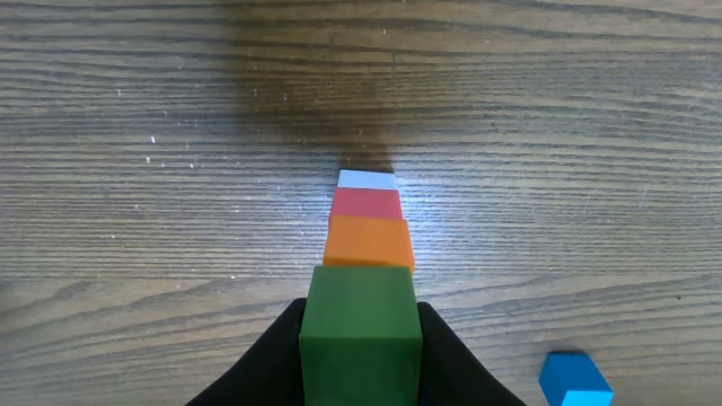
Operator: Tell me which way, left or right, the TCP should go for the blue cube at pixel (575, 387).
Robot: Right.
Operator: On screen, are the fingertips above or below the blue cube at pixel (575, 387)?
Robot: Above.
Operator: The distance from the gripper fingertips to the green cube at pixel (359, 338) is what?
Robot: About 0.7 in.
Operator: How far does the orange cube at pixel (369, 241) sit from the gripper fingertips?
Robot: About 1.1 in.
